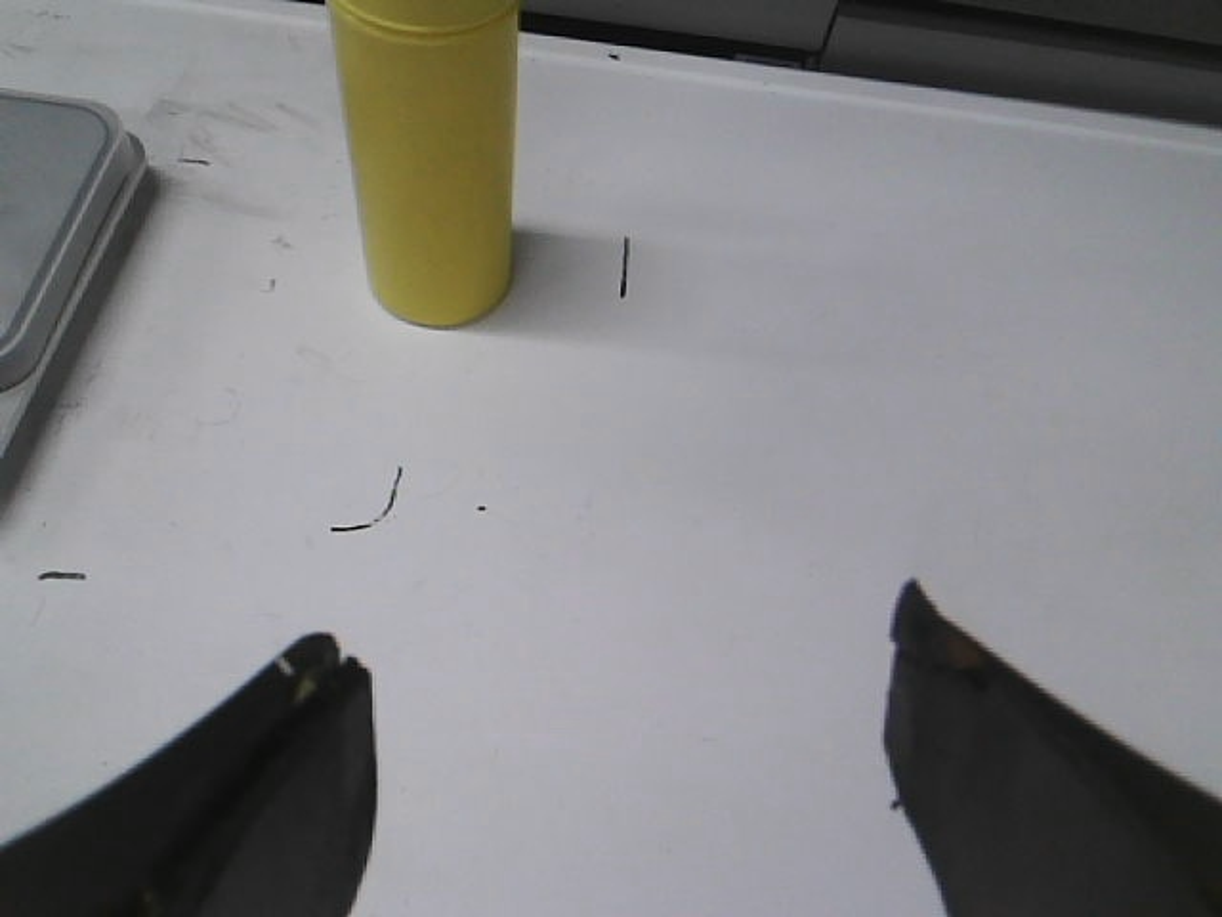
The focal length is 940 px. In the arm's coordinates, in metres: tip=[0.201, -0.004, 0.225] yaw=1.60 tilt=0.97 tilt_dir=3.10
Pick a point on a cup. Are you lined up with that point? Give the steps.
Cup: at (426, 65)
Spot straight below the gripper: below the picture
Gap right in the picture ≈ -0.051 m
Gap up in the picture ≈ 0.228 m
Picture right, in the arm's axes = (cos(yaw), sin(yaw)) = (cos(1.60), sin(1.60)) = (-0.029, 1.000)
Picture up, in the arm's axes = (-sin(yaw), cos(yaw)) = (-1.000, -0.029)
Move = gap right * picture right + gap up * picture up = -0.051 * (-0.029, 1.000) + 0.228 * (-1.000, -0.029) = (-0.227, -0.058) m
New position = tip + move = (0.201, -0.004) + (-0.227, -0.058) = (-0.026, -0.062) m
Distance to move = sqrt((-0.227)^2 + (-0.058)^2) = 0.234 m
Lined up (within 0.02 m)? 0.234 >= 0.02, so no
